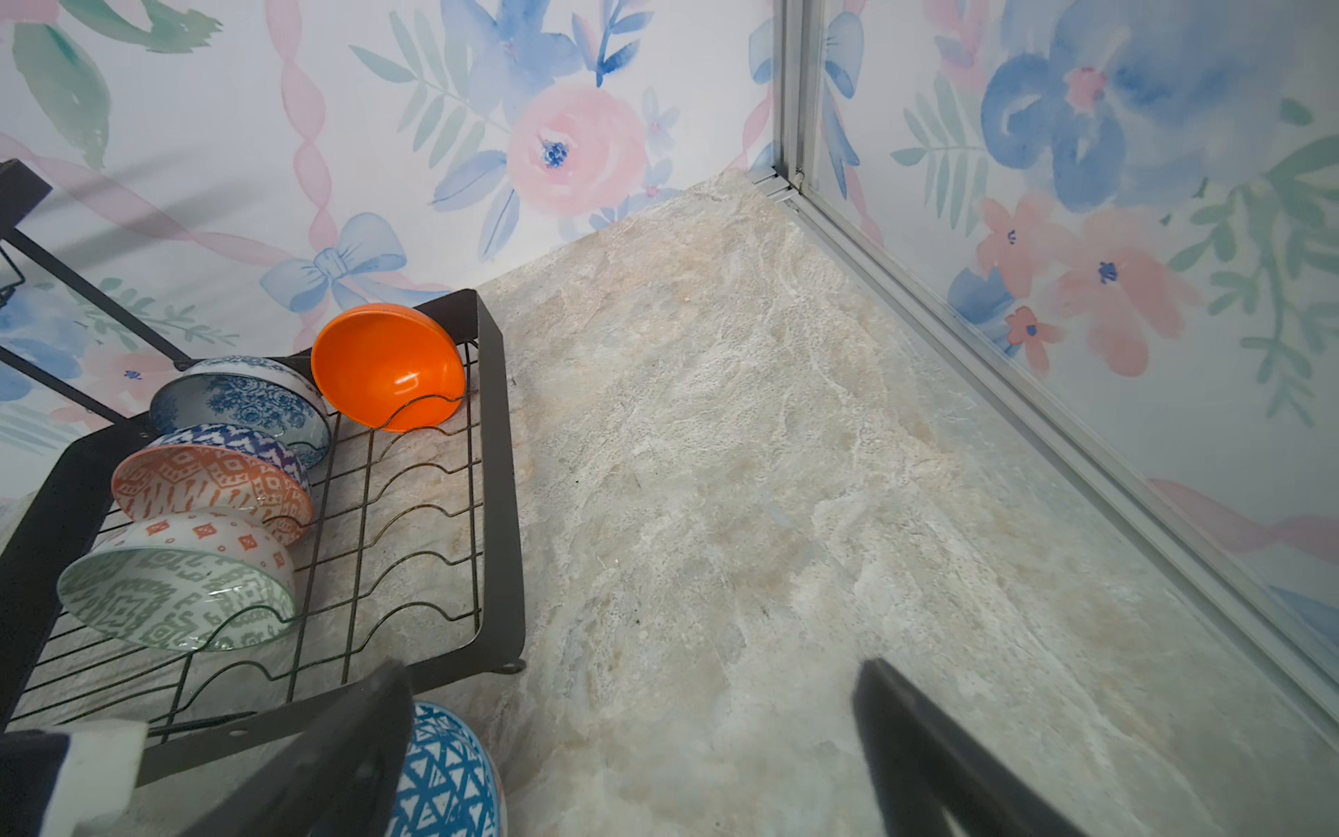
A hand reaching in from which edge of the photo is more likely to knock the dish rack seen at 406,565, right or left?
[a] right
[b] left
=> b
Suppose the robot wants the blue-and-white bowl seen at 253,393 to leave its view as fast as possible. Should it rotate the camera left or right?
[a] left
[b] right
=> b
